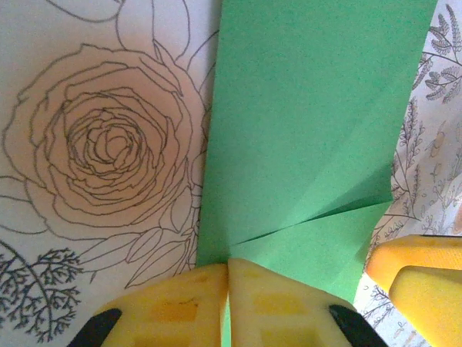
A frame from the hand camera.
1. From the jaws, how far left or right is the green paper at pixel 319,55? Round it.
Estimate: 3 cm right.
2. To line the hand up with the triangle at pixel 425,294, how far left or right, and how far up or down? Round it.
Needs 7 cm right and 1 cm down to point at the triangle at pixel 425,294.
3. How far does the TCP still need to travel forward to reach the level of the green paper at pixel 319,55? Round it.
Approximately 2 cm.
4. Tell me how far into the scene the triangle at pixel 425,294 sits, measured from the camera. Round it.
Its depth is about 10 cm.
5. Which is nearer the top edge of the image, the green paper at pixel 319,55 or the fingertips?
The green paper at pixel 319,55 is nearer the top of the image than the fingertips.
